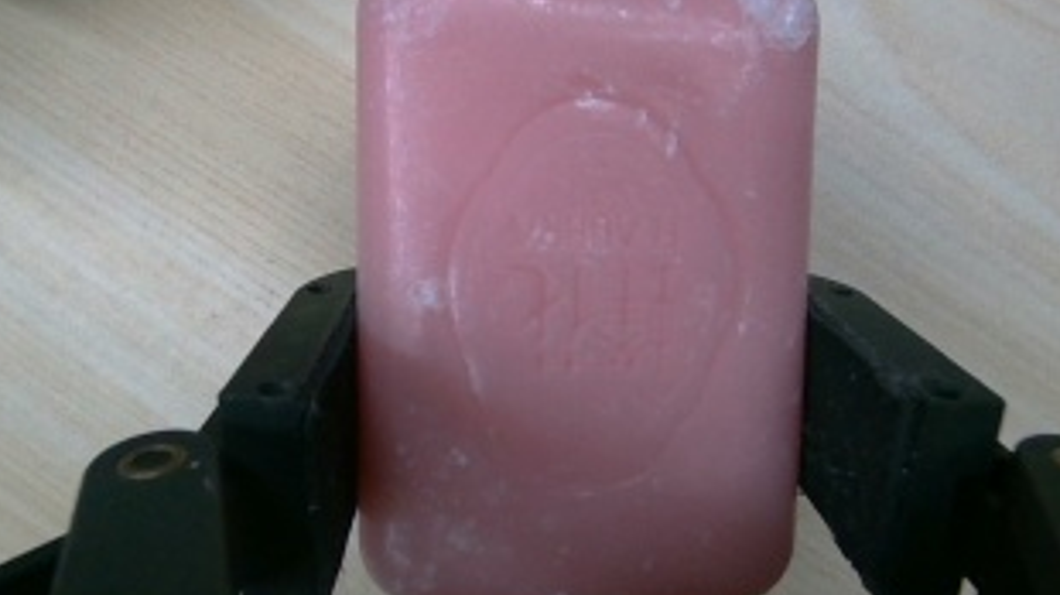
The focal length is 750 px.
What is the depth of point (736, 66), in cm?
7.7
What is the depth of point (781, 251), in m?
0.08
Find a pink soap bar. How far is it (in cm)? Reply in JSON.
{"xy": [589, 76], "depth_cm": 7.7}
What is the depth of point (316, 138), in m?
0.15
